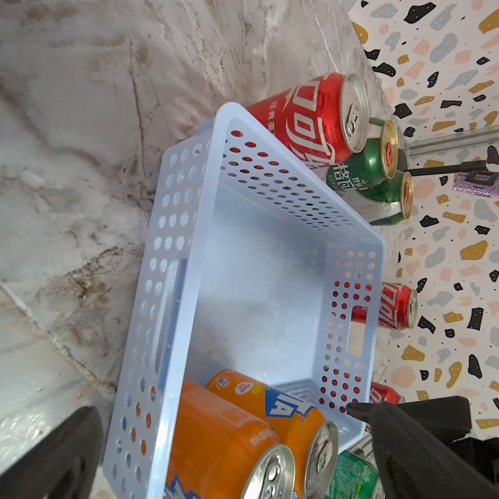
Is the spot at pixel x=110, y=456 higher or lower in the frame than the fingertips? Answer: Lower.
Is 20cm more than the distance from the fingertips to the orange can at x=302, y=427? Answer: Yes.
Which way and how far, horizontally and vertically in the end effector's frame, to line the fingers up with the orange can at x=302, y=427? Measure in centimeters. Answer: 4.8cm right / 10.2cm down.
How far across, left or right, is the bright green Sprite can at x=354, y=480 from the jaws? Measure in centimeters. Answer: 14.1cm right.
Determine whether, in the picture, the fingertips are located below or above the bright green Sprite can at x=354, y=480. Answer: Above.
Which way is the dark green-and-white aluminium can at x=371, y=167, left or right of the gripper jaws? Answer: Right.
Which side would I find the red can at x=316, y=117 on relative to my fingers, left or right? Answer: Right.
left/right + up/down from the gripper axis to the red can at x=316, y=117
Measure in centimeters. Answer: 6.0cm right / 8.3cm up.
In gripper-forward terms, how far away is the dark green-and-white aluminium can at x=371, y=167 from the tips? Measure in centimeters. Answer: 21.9cm.
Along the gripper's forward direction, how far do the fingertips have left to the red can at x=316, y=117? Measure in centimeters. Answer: 16.7cm.
